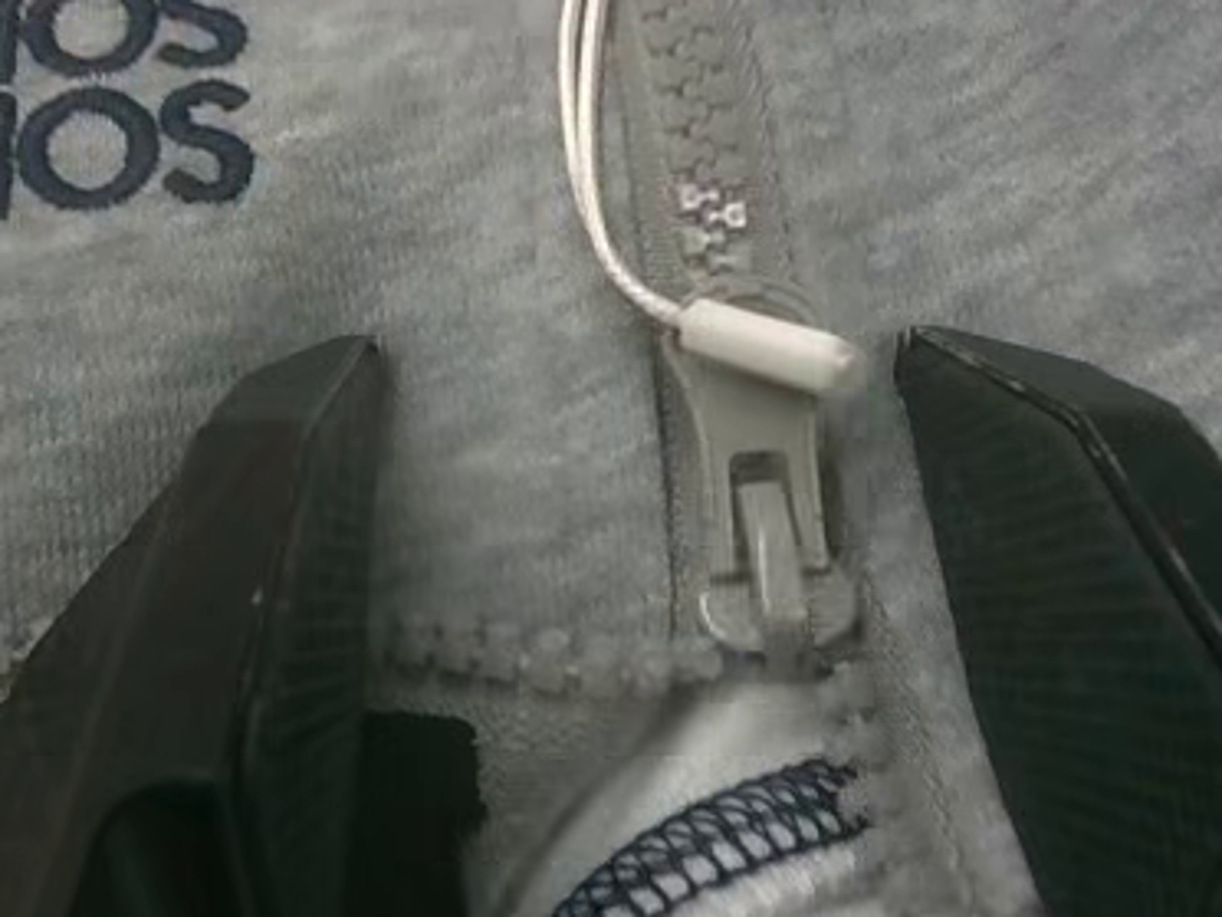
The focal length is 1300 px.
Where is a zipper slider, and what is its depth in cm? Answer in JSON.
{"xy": [780, 596], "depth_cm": 9.4}
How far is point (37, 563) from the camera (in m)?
0.094
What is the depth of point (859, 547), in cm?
9.9
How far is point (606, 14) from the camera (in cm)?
11.5
